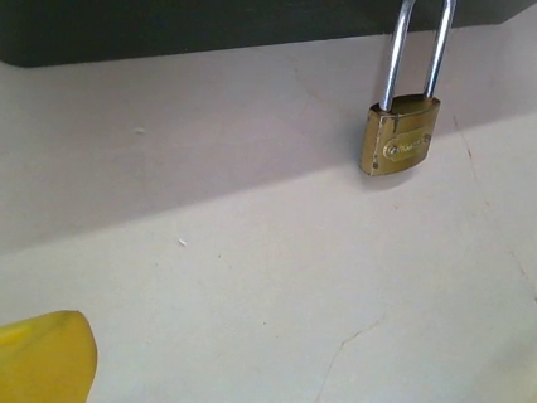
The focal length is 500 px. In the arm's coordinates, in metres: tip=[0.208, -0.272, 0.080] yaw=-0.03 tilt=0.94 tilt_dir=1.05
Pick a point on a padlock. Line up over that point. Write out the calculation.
Padlock: pixel (400, 137)
Where the gripper would land: (218, 333)
Gap right in the picture ≈ 0.055 m
Gap up in the picture ≈ 0.065 m
Picture right, in the arm's axes = (cos(yaw), sin(yaw)) = (cos(-0.03), sin(-0.03)) = (1.000, -0.030)
Picture up, in the arm's axes = (-sin(yaw), cos(yaw)) = (0.030, 1.000)
Move = gap right * picture right + gap up * picture up = 0.055 * (1.000, -0.030) + 0.065 * (0.030, 1.000) = (0.057, 0.063) m
Target = tip + move = (0.208, -0.272) + (0.057, 0.063) = (0.265, -0.209) m
Distance to move = sqrt(0.057^2 + 0.063^2) = 0.085 m
Lined up already (within 0.02 m)? 0.085 >= 0.02, so no
